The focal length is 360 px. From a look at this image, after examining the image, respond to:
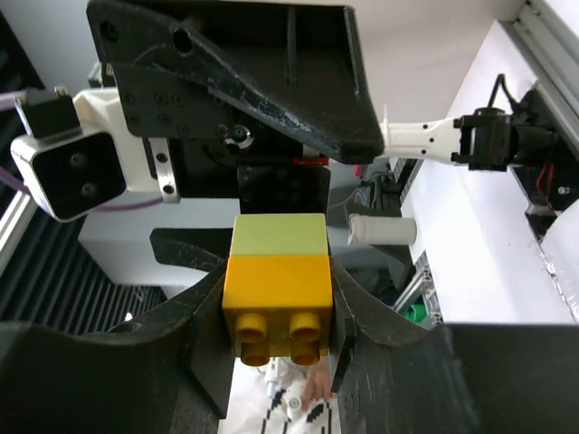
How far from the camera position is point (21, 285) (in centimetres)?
230.4

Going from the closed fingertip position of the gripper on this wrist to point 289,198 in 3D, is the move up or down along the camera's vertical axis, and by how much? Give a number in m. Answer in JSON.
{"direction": "up", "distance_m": 0.028}

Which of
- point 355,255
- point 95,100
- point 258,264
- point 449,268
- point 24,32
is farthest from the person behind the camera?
point 355,255

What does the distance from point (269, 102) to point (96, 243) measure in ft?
10.348

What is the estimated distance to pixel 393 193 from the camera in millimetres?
3057

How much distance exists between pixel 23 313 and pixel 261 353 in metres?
2.854

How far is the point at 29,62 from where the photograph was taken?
221.9cm

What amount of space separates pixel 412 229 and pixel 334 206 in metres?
1.982

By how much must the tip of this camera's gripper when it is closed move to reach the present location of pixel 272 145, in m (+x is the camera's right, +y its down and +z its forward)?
(-0.007, -0.056, 0.040)

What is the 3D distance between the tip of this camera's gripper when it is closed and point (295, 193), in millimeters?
56

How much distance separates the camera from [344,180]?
312.7 centimetres

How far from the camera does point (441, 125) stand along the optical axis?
499 mm

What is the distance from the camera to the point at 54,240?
2.621 metres

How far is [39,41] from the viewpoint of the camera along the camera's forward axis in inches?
83.30

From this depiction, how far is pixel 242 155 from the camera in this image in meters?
0.189

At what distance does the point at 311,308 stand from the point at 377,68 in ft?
2.407

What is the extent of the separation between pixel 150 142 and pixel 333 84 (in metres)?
0.112

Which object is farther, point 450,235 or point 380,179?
point 380,179

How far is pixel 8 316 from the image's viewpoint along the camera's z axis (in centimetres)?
217.5

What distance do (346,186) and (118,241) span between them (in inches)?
76.03

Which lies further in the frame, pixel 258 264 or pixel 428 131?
pixel 428 131

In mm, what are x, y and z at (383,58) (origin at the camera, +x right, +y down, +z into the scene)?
(176, -321, 725)

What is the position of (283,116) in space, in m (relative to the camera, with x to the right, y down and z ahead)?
(-0.004, -0.028, 0.103)

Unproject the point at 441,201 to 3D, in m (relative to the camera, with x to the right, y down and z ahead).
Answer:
(0.355, -0.033, 0.875)

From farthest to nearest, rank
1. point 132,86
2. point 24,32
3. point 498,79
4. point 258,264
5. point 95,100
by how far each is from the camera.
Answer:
point 24,32
point 498,79
point 95,100
point 132,86
point 258,264

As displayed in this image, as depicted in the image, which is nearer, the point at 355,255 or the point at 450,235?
the point at 450,235

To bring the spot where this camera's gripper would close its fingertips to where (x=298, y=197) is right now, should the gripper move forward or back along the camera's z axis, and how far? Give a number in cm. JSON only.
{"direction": "forward", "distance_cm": 4.9}
